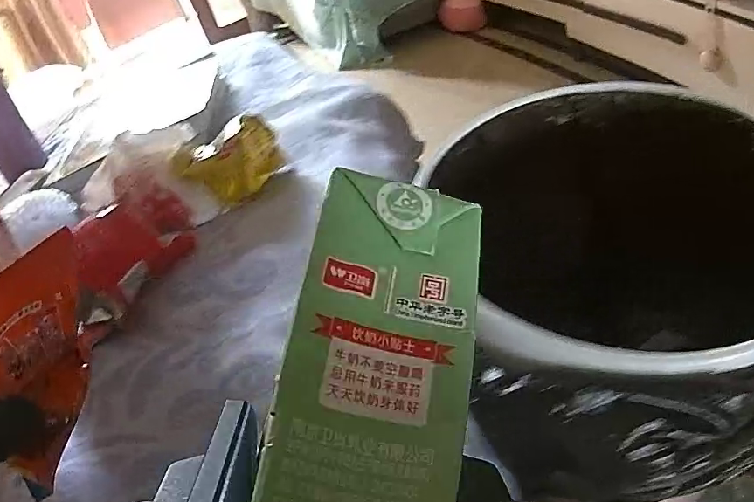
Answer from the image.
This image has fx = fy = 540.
### If the left and right halves of the photo were swapped, would the yellow snack wrapper end up in the right half?
Yes

### If the hand sits mid-frame, which side of it, left or right, has less room to spare because of the trash bin at pixel (662,333)?
Right

### Suppose another picture is butted against this photo's left edge. Is the yellow snack wrapper nearer that shared border than the opposite edge?
Yes

